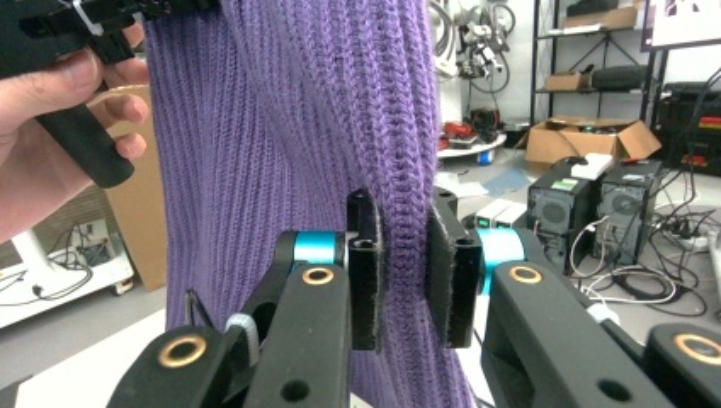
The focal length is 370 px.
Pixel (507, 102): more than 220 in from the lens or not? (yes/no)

No

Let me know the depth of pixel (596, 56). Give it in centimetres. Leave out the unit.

263.1

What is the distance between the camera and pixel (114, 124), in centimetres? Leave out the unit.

22.2

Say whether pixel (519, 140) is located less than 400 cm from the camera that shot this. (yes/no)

Yes

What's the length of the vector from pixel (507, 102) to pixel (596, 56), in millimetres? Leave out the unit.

676

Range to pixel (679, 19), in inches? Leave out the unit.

45.1

